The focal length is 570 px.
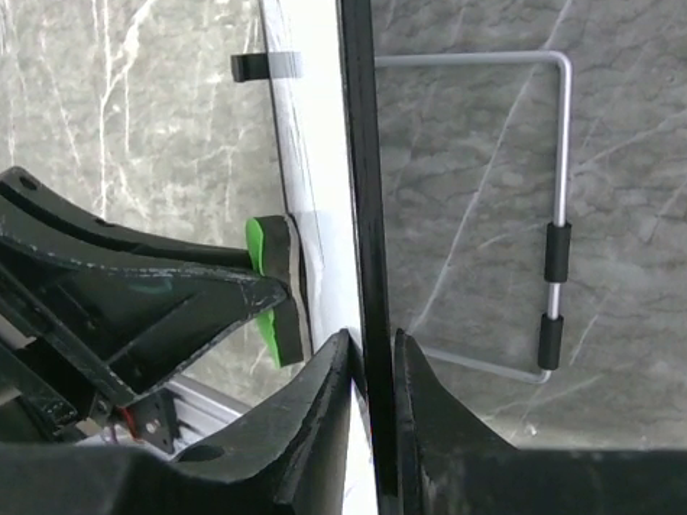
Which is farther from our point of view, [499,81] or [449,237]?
[449,237]

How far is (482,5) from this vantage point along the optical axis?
23.6 cm

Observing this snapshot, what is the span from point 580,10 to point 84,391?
0.820 feet

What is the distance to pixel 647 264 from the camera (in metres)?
0.226

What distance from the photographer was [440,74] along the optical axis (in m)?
0.257

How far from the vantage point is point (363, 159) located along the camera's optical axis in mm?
107

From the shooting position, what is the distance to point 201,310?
0.254m

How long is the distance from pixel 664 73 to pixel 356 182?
15.9 cm

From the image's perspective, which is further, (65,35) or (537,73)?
(65,35)

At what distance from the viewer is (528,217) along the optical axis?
25.3 centimetres

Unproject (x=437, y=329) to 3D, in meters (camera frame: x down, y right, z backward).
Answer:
(0.039, 0.051, -0.305)

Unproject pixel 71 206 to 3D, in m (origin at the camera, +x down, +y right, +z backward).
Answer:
(-0.022, -0.116, -0.254)

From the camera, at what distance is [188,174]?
394 mm

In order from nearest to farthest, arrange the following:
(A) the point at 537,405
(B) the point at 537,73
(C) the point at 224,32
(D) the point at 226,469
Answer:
(D) the point at 226,469
(B) the point at 537,73
(A) the point at 537,405
(C) the point at 224,32

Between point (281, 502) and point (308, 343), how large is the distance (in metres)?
0.213

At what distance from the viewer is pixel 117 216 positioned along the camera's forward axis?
465 millimetres

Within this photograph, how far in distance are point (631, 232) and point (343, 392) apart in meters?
0.164

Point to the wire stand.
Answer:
[467,60]
